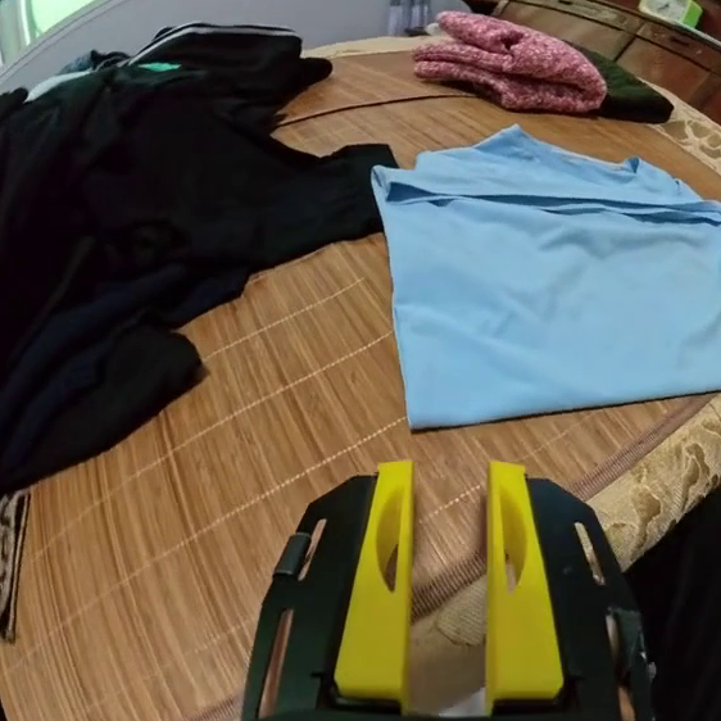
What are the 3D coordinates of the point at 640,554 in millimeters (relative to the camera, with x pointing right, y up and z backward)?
(202, -130, -180)

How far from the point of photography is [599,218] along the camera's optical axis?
0.392 m

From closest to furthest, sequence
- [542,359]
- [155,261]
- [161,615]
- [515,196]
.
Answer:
[161,615] → [542,359] → [155,261] → [515,196]

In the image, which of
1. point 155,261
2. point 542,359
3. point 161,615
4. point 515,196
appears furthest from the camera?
point 515,196

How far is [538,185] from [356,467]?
438 mm

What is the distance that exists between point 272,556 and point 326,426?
0.097 metres

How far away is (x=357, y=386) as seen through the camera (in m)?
0.276

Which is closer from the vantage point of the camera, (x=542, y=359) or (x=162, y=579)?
(x=162, y=579)

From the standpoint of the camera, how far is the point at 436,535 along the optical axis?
0.658ft

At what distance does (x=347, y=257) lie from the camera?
36.8 centimetres

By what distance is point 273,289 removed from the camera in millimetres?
356

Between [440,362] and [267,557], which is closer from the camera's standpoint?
[267,557]

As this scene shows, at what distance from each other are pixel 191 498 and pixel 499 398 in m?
0.235

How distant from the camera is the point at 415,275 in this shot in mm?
329

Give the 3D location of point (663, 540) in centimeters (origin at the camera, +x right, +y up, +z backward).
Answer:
(23.0, -12.4, -18.4)

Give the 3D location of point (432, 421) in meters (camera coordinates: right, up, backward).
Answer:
(0.049, -0.041, -0.243)

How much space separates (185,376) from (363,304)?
16.0cm

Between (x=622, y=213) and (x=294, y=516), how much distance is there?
0.522 meters

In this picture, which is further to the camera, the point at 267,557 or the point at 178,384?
the point at 178,384

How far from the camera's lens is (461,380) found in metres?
0.259

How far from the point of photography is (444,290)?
316mm

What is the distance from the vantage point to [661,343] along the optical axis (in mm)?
265

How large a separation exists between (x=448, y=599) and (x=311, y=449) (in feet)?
0.448
